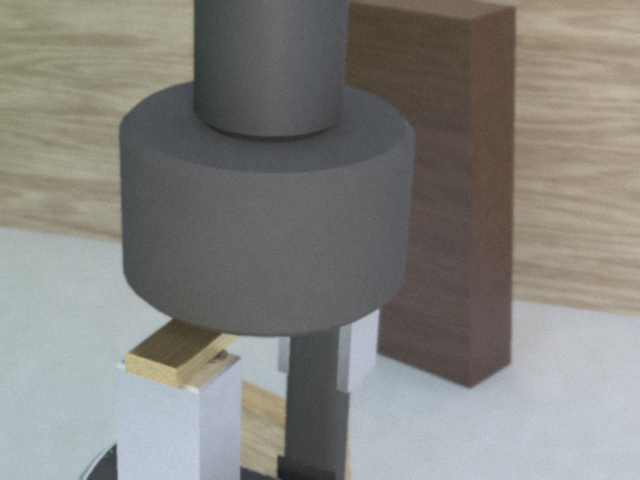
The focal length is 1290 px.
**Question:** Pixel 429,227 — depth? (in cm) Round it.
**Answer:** 247 cm

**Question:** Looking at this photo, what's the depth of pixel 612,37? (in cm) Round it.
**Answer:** 259 cm

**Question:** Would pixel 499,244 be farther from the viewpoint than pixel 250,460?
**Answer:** yes

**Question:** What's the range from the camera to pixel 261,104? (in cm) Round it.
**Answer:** 33 cm

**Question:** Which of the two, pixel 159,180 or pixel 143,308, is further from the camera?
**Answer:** pixel 143,308

